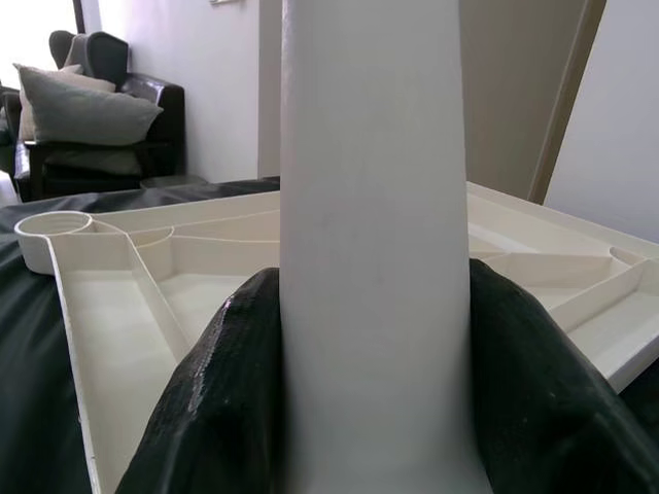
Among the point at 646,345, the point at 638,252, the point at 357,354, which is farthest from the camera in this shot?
the point at 638,252

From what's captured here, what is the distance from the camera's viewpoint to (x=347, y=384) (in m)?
0.068

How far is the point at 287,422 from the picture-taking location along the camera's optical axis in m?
0.072

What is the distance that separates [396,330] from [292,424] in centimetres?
2.5

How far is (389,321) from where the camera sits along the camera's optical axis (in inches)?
2.68

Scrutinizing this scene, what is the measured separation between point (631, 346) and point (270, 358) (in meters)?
0.269

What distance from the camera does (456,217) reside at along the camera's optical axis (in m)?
0.075

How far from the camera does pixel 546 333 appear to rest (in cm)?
6.4

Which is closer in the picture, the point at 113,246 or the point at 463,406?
the point at 463,406

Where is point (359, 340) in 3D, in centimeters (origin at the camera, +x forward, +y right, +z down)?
(6.8, 0.5, 1.6)

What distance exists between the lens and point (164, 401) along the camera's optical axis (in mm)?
60

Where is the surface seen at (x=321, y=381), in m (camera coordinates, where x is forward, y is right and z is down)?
(0.069, -0.001, 0.023)

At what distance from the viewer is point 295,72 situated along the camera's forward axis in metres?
0.076

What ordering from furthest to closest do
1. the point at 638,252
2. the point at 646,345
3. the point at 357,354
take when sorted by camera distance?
the point at 638,252 > the point at 646,345 > the point at 357,354

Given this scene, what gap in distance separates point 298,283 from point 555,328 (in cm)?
4.3

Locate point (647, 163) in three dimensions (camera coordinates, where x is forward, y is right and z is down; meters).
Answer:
(0.464, 0.356, -0.089)

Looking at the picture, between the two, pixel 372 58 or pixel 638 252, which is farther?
pixel 638 252

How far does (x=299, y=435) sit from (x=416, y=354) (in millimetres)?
25

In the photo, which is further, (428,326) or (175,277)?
(175,277)

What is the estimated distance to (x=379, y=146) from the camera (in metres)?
0.069

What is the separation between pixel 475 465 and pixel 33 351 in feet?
0.755

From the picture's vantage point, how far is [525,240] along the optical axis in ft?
1.455

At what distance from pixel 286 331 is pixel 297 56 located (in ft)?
0.164
